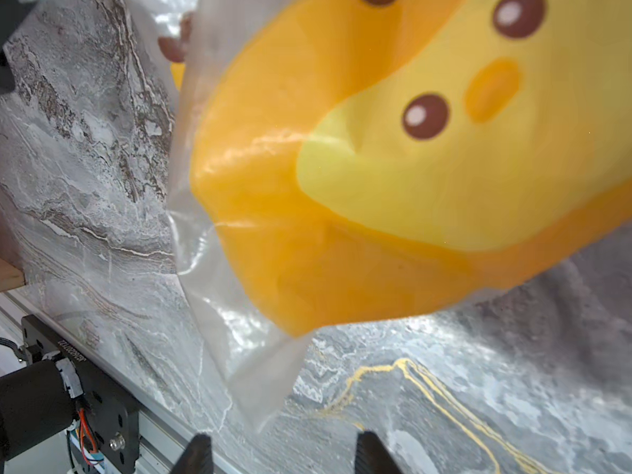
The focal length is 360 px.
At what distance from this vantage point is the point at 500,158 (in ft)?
0.23

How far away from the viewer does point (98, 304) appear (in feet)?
0.92

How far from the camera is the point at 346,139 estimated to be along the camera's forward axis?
0.222 feet

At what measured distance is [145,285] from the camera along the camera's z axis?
239 millimetres

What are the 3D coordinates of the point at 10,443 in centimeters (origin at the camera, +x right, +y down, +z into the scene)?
(-24.0, 15.1, 25.3)

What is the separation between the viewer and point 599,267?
11.6 cm

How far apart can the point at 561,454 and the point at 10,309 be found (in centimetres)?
52.9

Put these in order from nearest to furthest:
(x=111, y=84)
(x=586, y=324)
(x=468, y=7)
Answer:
(x=468, y=7) < (x=586, y=324) < (x=111, y=84)

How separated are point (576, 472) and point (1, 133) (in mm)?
473

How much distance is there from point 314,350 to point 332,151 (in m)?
0.12

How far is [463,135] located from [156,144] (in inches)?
7.50

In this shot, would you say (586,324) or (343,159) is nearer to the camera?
(343,159)

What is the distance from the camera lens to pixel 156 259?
227 millimetres

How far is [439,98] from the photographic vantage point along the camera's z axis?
0.219 ft

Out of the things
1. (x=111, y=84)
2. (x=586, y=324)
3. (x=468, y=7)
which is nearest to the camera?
(x=468, y=7)

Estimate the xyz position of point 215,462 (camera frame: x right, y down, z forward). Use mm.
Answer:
(-68, 140, 229)

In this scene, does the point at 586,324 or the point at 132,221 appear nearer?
the point at 586,324

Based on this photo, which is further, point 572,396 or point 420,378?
point 420,378

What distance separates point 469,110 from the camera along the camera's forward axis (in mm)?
67

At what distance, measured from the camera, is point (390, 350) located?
0.15 meters

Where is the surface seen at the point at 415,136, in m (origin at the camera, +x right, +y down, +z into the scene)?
(0.018, -0.017, 0.068)

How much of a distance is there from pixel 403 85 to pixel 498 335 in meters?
0.10

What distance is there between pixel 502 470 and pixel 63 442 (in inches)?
16.99
